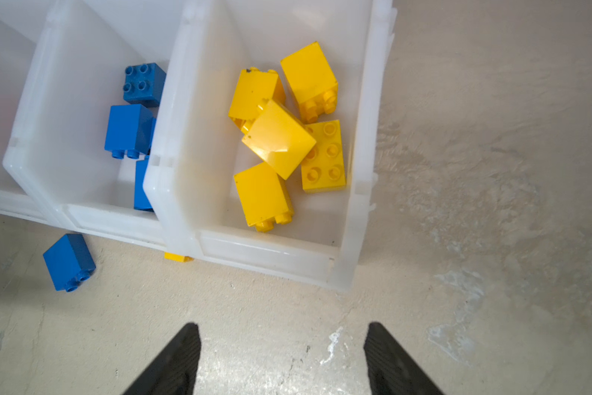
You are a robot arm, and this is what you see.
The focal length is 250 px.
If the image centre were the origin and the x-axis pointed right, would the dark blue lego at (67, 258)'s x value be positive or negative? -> Negative
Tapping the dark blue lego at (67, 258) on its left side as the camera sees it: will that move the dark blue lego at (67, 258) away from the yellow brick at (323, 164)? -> No
